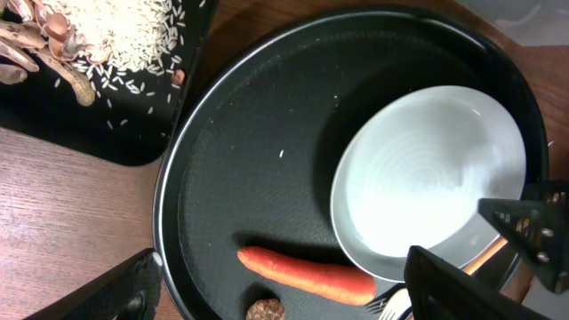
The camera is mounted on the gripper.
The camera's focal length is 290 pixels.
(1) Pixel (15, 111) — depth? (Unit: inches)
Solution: 7.7 in.
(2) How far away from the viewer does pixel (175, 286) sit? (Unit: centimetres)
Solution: 23.7 cm.
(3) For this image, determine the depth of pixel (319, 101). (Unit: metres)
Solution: 0.238 m.
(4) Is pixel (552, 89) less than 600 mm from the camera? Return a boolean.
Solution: True
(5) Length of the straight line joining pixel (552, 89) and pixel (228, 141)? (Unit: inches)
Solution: 12.1 in.
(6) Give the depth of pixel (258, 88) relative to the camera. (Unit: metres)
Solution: 0.227 m.
